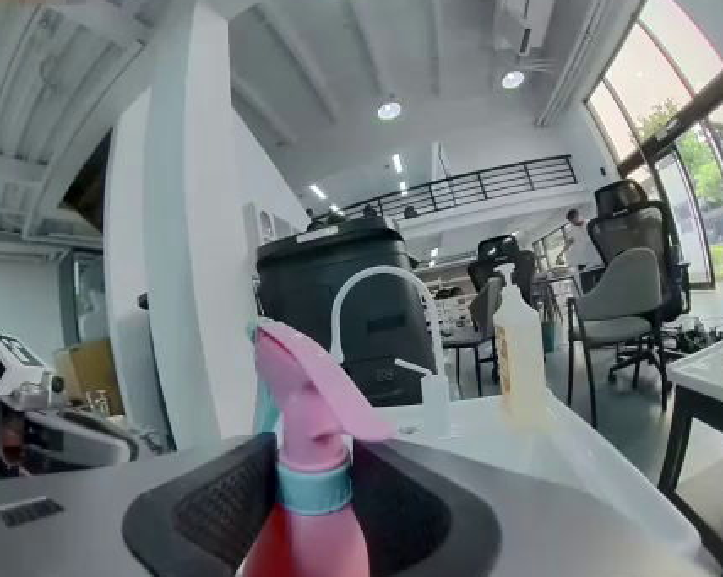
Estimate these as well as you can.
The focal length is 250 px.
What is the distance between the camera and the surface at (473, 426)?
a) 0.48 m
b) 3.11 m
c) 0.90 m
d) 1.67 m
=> a)
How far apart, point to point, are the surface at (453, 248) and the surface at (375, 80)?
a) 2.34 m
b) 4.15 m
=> b)
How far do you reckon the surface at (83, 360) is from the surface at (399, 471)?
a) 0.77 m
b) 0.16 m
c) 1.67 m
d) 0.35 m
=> c)
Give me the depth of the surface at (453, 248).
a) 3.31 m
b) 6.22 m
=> b)
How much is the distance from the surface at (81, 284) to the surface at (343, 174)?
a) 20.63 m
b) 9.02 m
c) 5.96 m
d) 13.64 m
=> c)
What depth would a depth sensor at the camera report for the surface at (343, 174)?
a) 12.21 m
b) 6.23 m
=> b)
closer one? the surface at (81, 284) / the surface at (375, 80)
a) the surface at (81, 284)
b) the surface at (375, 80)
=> a)
